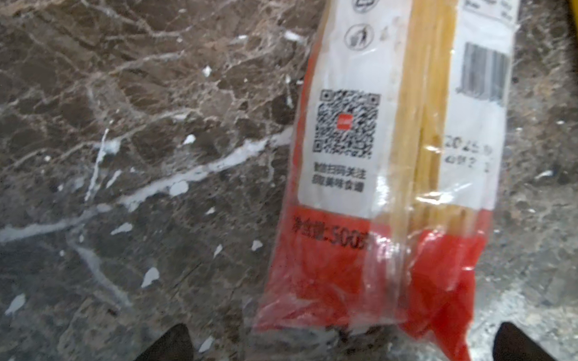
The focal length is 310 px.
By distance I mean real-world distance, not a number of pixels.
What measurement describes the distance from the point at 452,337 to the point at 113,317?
0.440ft

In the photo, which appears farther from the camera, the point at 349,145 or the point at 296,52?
the point at 296,52

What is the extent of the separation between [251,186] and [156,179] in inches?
1.65

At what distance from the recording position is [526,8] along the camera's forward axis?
0.13 meters

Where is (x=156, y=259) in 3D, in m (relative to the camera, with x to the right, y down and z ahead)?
(-0.054, 0.031, 0.144)

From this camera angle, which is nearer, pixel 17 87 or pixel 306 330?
pixel 306 330

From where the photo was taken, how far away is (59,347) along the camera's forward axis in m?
0.15

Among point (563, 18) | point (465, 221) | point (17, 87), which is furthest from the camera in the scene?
point (17, 87)

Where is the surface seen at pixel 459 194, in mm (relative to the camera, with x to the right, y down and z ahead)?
(61, 5, 102)

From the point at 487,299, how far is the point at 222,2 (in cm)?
17.6

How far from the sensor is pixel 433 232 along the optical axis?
0.10m

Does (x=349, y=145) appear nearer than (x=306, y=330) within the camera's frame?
Yes

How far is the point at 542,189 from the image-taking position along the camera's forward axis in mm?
122

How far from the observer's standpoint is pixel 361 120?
0.11 metres

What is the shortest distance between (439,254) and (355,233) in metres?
0.03

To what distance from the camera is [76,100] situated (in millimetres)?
158

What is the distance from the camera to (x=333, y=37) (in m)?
0.12

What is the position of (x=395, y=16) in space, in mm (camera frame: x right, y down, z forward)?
(41, -59, 110)

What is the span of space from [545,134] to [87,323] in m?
0.21

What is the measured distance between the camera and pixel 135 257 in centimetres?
14.6

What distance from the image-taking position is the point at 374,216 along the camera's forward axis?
0.10 m

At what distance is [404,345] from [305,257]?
0.06 m

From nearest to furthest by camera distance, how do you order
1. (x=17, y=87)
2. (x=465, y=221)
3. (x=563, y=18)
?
1. (x=465, y=221)
2. (x=563, y=18)
3. (x=17, y=87)
